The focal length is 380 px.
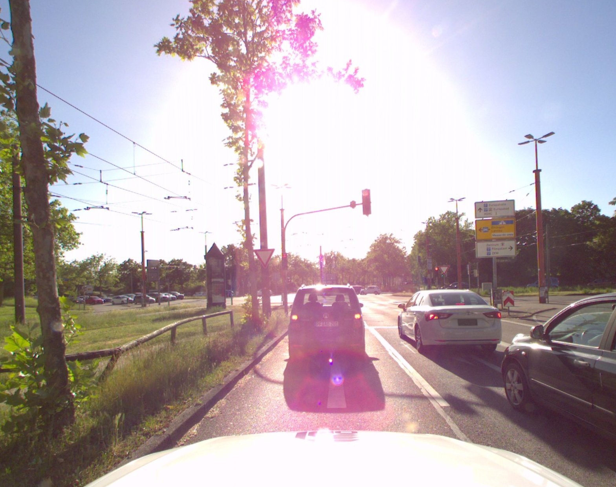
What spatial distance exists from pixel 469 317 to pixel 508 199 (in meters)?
16.7

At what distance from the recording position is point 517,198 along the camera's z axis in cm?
2160

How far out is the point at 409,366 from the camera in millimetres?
6840

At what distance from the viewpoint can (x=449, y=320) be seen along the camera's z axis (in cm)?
799

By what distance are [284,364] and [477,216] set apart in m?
18.4

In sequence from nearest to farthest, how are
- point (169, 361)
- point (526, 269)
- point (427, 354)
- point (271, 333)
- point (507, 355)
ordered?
point (507, 355), point (169, 361), point (427, 354), point (271, 333), point (526, 269)

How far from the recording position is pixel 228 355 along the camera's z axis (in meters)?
7.61

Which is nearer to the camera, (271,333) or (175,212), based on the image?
(271,333)

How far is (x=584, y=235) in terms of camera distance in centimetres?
5821

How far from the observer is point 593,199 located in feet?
213

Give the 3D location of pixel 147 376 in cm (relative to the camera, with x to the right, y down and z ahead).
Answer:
(-220, 180, 514)

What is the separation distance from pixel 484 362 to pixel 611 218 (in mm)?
73749

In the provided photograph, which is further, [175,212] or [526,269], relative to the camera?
[526,269]

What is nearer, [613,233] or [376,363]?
[376,363]

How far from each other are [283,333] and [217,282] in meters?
19.5

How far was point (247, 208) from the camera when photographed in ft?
41.9

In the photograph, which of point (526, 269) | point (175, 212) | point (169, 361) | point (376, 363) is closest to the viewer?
point (169, 361)

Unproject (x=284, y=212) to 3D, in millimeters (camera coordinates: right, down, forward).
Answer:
(-2419, -3151, 41026)

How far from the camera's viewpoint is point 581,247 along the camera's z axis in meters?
57.1

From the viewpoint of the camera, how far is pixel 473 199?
73.1ft

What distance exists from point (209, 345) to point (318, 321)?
2.30m

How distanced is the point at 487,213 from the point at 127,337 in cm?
1957

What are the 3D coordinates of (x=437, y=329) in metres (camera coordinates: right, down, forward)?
(2.79, 1.83, 7.94)
